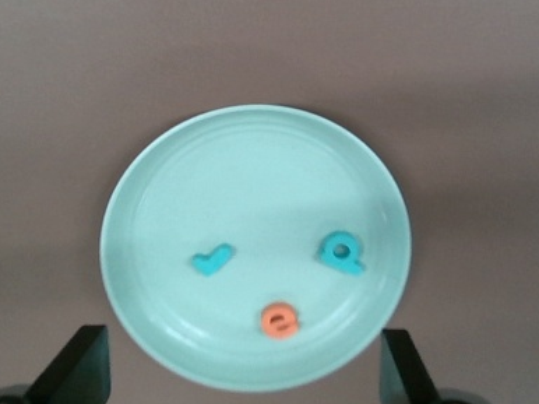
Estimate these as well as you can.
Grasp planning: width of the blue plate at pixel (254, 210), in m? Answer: 0.197 m.
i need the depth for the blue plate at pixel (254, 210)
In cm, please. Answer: 36.0 cm.
